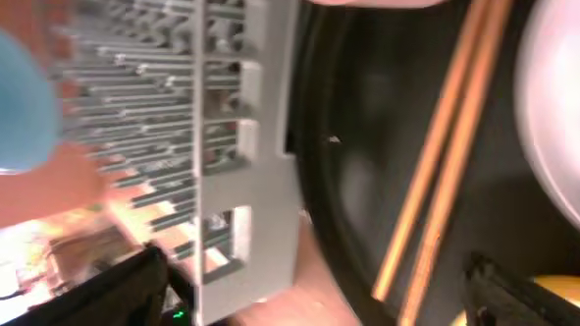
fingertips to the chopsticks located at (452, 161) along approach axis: 3.8 inches.
